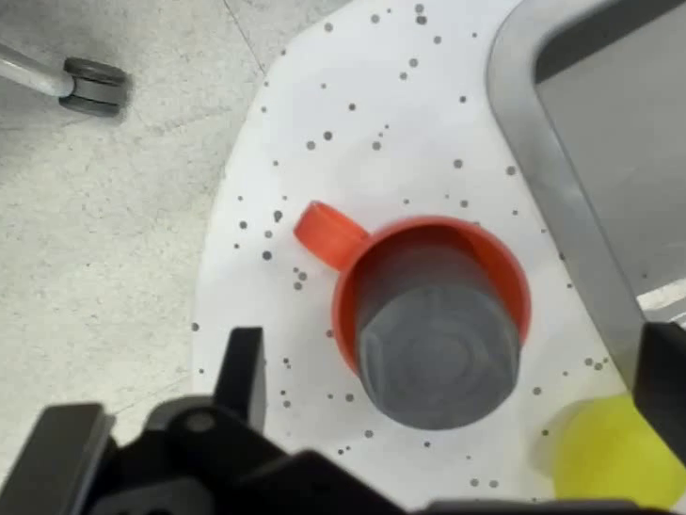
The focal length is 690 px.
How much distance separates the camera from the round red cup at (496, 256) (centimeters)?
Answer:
22.0 cm.
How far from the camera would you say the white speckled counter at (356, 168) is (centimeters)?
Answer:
23.3 cm.
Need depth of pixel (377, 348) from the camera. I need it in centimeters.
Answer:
17.7 cm.
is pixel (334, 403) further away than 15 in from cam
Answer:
Nope.
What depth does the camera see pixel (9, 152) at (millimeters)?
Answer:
799 mm.
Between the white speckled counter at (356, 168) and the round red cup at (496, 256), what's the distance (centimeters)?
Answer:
5.5 cm.
